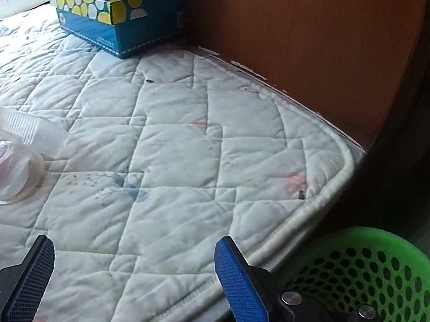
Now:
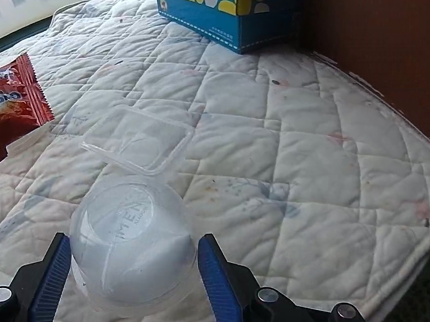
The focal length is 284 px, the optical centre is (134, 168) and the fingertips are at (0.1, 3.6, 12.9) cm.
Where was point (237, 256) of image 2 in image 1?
[87, 237]
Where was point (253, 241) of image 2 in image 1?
[103, 224]
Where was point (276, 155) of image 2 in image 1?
[134, 148]
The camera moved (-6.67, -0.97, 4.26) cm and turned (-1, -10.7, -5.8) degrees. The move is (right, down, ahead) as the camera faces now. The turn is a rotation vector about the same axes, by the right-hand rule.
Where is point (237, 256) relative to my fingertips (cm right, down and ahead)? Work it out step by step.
In image 1: (87, 237)
Lens distortion: too large to triangulate
Depth by eye ~ 16.9 cm
Right of the camera ~ 6.7 cm
Down from the camera ~ 5.8 cm
Offset = (right, down, depth) - fingertips = (6.7, 5.8, 16.9) - (0.1, 3.6, 12.9) = (6.6, 2.2, 4.0) cm
Would closing now pinch that exact spot? no
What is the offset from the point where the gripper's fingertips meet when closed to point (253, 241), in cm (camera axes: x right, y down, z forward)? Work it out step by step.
In image 1: (103, 224)
Lens distortion: too large to triangulate
Depth by eye ~ 17.2 cm
Right of the camera ~ 7.9 cm
Down from the camera ~ 4.9 cm
Offset = (right, down, depth) - fingertips = (7.9, 4.9, 17.2) - (0.1, 3.6, 12.9) = (7.8, 1.3, 4.3) cm
Would closing now pinch that exact spot? no
